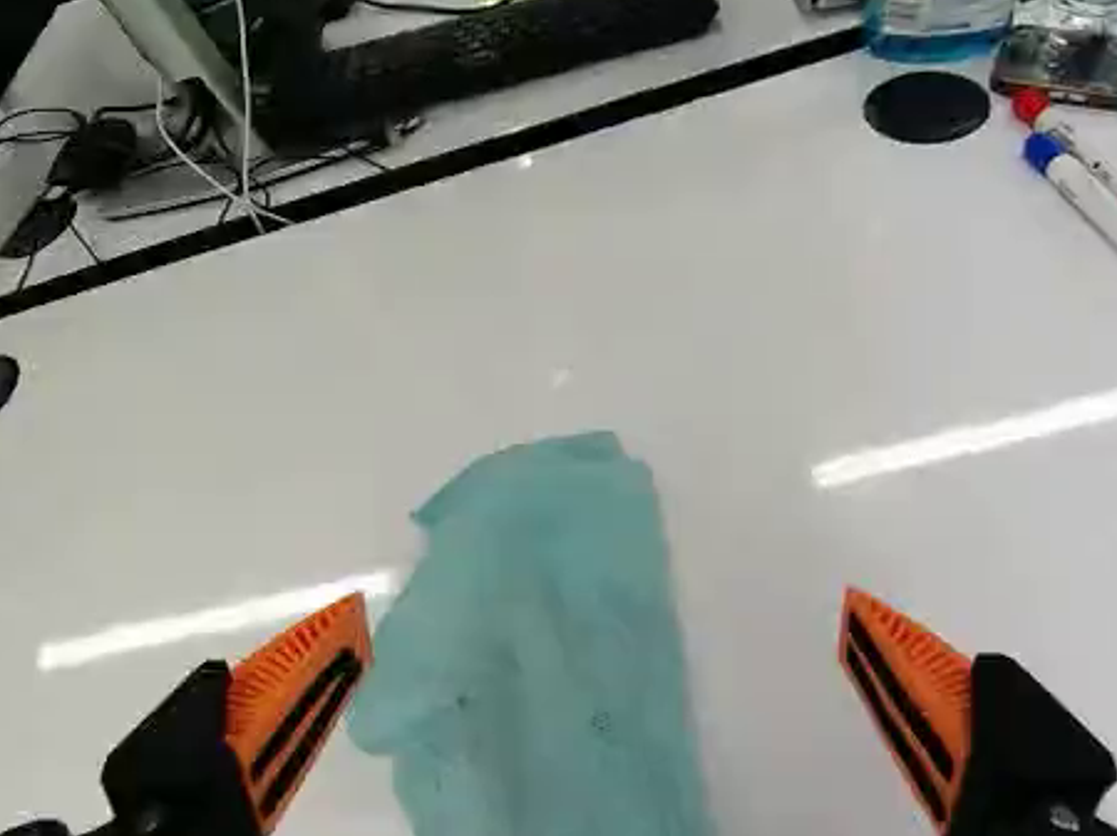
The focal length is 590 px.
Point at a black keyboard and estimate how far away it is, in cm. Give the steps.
Location: (328, 95)
Edge pixels: (268, 105), (716, 3)
Size in pixels = √((716 − 268)² + (105 − 3)²) = 459 px
Actual size ≈ 43.3 cm
Distance = focal length × actual size / size in pixels = 590 × 43.3 / 459 = 55.7 cm
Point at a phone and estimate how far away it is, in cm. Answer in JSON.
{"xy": [1110, 70], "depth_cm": 42.6}
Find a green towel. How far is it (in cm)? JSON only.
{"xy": [520, 700], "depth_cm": 28.2}
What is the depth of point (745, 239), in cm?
43.0
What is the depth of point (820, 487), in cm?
33.1
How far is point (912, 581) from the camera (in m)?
0.30
